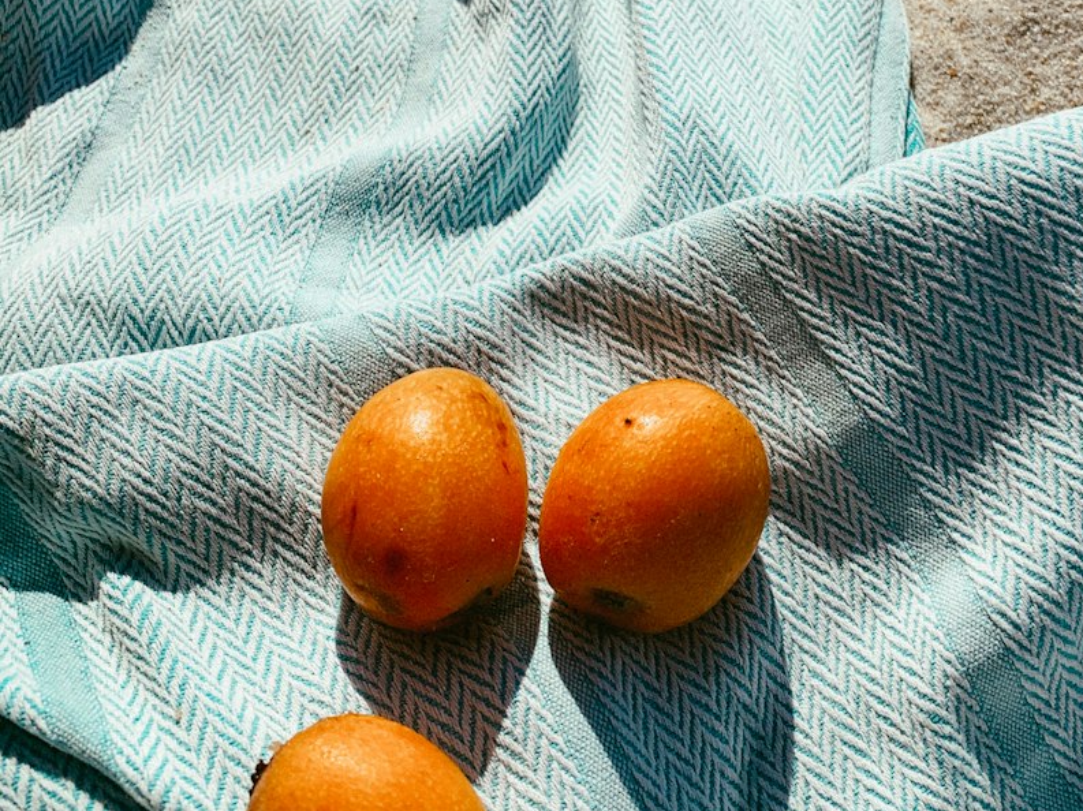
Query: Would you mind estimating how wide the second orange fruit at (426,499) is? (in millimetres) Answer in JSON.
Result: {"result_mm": 37}
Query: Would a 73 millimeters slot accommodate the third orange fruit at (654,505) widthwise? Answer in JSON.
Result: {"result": true}
